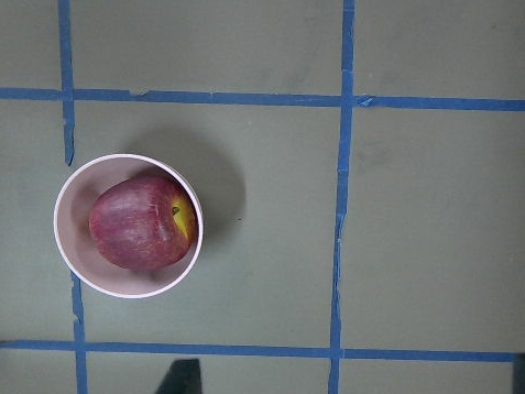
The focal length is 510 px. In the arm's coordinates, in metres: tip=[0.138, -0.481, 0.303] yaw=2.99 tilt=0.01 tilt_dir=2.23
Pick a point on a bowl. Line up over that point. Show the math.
Bowl: at (107, 171)
Where the gripper would land: (330, 211)
Offset right in the image ≈ -0.190 m
Offset up in the image ≈ 0.043 m
Image right, in the arm's axes = (cos(yaw), sin(yaw)) = (cos(2.99), sin(2.99)) = (-0.989, 0.151)
Image up, in the arm's axes = (-sin(yaw), cos(yaw)) = (-0.151, -0.989)
Move = offset right × image right + offset up × image up = -0.190 × (-0.989, 0.151) + 0.043 × (-0.151, -0.989) = (0.181, -0.071) m
Goal = tip + move = (0.138, -0.481) + (0.181, -0.071) = (0.319, -0.552) m
Distance to move = √(0.181² + (-0.071)²) = 0.194 m
Lined up before the move (within 0.02 m)? 0.194 ≥ 0.02, so no
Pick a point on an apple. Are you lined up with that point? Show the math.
Apple: at (143, 218)
Where the gripper would land: (330, 211)
Offset right in the image ≈ -0.149 m
Offset up in the image ≈ 0.008 m
Image right, in the arm's axes = (cos(yaw), sin(yaw)) = (cos(2.99), sin(2.99)) = (-0.989, 0.151)
Image up, in the arm's axes = (-sin(yaw), cos(yaw)) = (-0.151, -0.989)
Move = offset right × image right + offset up × image up = -0.149 × (-0.989, 0.151) + 0.008 × (-0.151, -0.989) = (0.146, -0.030) m
Goal = tip + move = (0.138, -0.481) + (0.146, -0.030) = (0.284, -0.511) m
Distance to move = √(0.146² + (-0.030)²) = 0.149 m
Lined up (within 0.02 m)? 0.149 ≥ 0.02, so no
